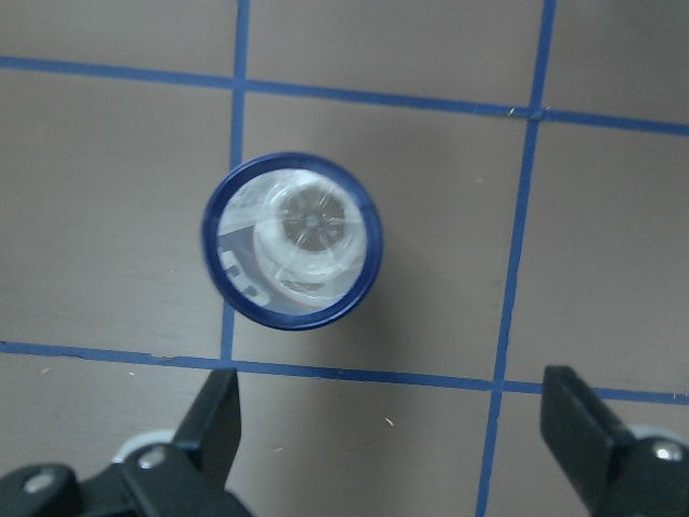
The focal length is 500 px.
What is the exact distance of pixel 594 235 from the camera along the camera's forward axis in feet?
1.424

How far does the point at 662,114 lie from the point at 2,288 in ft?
1.886

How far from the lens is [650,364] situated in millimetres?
451

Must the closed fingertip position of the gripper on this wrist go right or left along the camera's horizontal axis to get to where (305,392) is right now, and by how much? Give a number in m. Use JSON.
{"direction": "left", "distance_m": 0.053}

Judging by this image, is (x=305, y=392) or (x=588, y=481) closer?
(x=588, y=481)

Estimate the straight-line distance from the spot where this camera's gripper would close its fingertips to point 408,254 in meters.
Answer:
0.277

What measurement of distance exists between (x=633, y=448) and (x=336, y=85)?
36.2cm

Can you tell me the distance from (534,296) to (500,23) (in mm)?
230

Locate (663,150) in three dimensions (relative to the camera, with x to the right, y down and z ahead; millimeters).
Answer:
(264, -91, 427)

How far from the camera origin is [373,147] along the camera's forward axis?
1.371ft

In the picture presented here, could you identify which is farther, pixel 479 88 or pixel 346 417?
pixel 346 417

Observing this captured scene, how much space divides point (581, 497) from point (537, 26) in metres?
0.392

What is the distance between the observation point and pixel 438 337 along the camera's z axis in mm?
441

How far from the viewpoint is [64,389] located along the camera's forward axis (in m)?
0.435

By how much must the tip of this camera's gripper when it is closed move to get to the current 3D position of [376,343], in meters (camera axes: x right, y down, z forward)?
(0.009, 0.037, 0.280)

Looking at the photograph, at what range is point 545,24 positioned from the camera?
1.344 feet

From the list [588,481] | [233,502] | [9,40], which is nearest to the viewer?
[233,502]

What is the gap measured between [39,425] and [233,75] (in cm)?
34.5

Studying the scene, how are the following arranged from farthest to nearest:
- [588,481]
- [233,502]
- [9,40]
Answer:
1. [9,40]
2. [588,481]
3. [233,502]

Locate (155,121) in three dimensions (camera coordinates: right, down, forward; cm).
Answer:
(-16.0, -11.0, 40.9)

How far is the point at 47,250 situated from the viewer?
41.9 centimetres

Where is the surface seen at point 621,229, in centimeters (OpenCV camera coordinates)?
(23.2, -2.3, 43.4)

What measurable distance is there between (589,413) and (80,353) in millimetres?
430

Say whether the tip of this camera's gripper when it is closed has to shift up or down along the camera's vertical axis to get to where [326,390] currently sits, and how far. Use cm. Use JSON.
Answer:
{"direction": "down", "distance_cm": 7.9}

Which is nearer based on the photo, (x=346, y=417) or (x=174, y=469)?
(x=174, y=469)

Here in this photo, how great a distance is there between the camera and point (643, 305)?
1.455ft

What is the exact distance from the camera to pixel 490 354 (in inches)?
17.49
